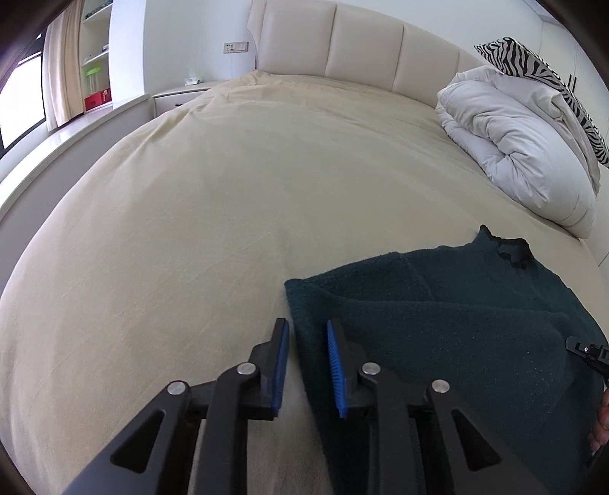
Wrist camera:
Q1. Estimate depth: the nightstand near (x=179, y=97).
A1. Roughly 102.0 centimetres.

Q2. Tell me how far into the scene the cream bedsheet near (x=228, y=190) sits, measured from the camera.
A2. 19.0 centimetres.

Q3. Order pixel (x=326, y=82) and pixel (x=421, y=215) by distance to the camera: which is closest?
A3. It's pixel (x=421, y=215).

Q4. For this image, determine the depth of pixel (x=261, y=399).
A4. It's roughly 6.5 centimetres from the lens.

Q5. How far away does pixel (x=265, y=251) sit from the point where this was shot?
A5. Pixel (x=265, y=251) sits about 15.2 centimetres away.

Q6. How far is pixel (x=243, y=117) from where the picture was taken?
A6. 34.1 centimetres from the camera.

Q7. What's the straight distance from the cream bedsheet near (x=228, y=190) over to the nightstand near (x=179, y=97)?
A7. 146.3 centimetres

